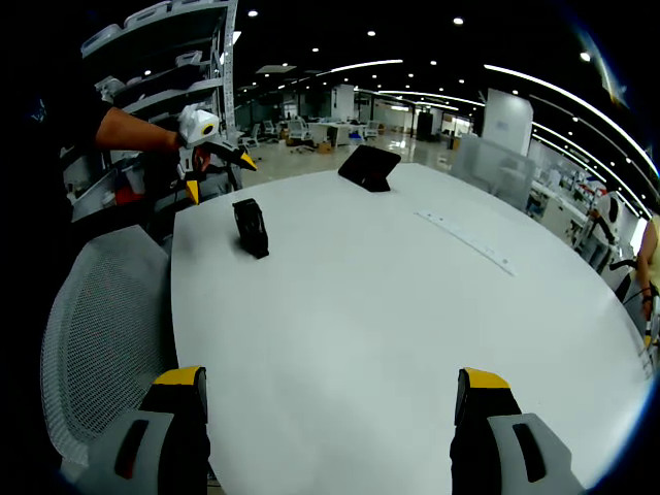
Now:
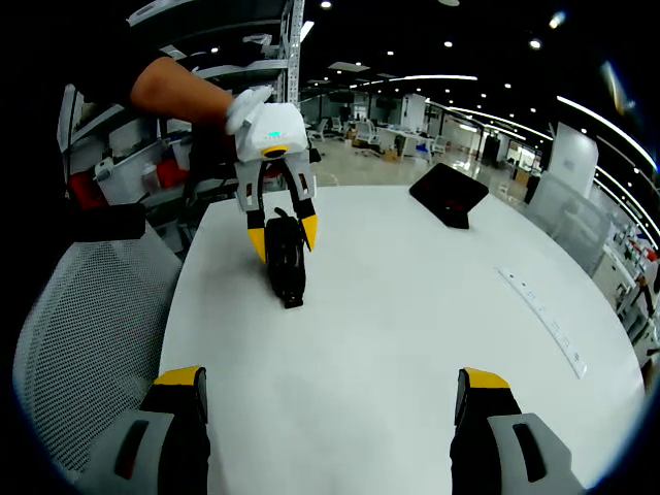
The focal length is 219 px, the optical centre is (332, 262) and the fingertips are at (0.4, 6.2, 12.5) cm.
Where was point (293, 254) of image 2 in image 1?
[256, 219]
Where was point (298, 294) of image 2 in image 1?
[265, 249]
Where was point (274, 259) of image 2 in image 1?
[244, 225]
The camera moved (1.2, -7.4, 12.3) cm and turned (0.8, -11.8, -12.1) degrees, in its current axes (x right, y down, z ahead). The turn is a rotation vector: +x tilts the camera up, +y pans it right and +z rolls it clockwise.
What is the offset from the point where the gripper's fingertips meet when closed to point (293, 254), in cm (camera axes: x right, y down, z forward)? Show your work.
Same point in image 1: (256, 219)
Lens distortion: too large to triangulate
Depth by eye: about 25.7 cm
Right of the camera = (x - centre x) * depth / focal length = (293 - 332) * 25.7 / 219 = -4.6 cm
Down from the camera = (y - centre y) * depth / focal length = (254 - 262) * 25.7 / 219 = -0.9 cm
Offset = (right, down, depth) - fingertips = (-4.6, -0.9, 25.7) - (0.4, 6.2, 12.5) = (-5.0, -7.1, 13.2) cm
Between the fingers? no
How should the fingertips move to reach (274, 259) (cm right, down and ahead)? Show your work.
Same point in image 1: (244, 225)
Lens distortion: too large to triangulate
Depth by eye: about 26.3 cm
Right of the camera = (x - centre x) * depth / focal length = (274 - 332) * 26.3 / 219 = -7.0 cm
Down from the camera = (y - centre y) * depth / focal length = (259 - 262) * 26.3 / 219 = -0.4 cm
Offset = (right, down, depth) - fingertips = (-7.0, -0.4, 26.3) - (0.4, 6.2, 12.5) = (-7.4, -6.6, 13.8) cm
Between the fingers? no
